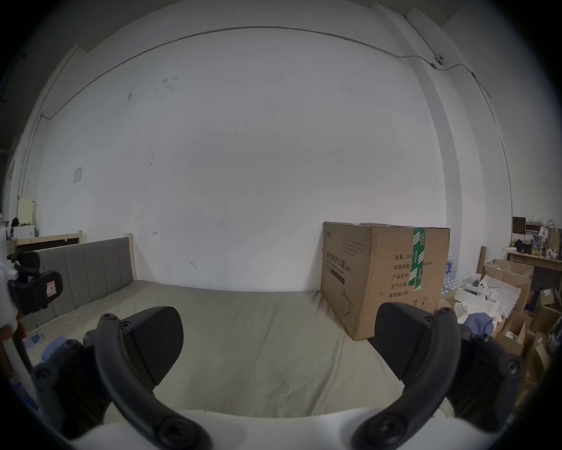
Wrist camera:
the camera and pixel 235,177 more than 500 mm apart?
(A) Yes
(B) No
(A) Yes
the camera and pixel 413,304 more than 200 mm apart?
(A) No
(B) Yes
(B) Yes
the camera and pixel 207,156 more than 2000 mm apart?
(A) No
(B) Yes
(A) No
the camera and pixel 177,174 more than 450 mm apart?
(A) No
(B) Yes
(B) Yes
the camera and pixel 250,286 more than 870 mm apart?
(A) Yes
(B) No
(A) Yes
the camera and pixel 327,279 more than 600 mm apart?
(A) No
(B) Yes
(B) Yes
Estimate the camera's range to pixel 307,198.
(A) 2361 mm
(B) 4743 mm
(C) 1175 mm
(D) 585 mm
(C) 1175 mm
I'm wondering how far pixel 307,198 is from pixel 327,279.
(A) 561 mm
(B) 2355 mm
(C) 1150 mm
(A) 561 mm
